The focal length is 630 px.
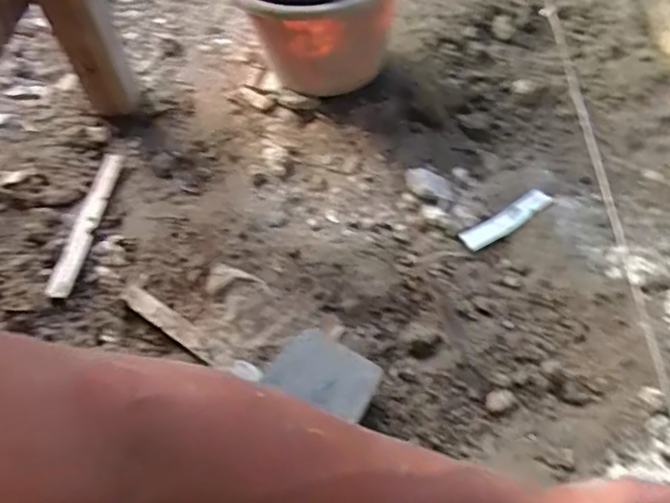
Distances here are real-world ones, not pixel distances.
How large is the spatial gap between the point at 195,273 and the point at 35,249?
0.184 m

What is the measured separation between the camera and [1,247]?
71.4cm

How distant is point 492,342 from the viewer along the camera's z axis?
643 mm

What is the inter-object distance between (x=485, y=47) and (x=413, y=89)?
13.9 centimetres

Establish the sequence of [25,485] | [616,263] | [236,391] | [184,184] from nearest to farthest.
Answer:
1. [25,485]
2. [236,391]
3. [616,263]
4. [184,184]

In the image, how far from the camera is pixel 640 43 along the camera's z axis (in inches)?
32.58

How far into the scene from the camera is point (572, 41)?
0.871 metres

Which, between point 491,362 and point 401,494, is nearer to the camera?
point 401,494

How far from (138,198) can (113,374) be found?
491 mm

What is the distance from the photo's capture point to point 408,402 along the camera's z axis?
1.991ft

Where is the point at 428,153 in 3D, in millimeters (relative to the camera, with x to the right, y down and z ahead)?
(115, -122, 762)

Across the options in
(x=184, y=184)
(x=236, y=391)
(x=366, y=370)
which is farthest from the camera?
(x=184, y=184)

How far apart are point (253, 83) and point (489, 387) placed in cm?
50.9

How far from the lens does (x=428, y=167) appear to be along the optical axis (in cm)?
75.3

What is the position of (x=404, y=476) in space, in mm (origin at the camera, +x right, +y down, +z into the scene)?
(38, 121, 352)

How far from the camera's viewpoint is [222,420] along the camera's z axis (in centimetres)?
31.1

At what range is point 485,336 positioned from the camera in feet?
2.121

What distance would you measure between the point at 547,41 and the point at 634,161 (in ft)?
0.753

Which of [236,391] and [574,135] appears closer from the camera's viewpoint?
[236,391]

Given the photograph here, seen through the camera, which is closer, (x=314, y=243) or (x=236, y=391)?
(x=236, y=391)

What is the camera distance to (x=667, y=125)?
760 millimetres

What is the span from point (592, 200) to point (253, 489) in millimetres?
566

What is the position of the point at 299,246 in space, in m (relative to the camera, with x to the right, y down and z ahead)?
(-0.040, -0.007, 0.693)
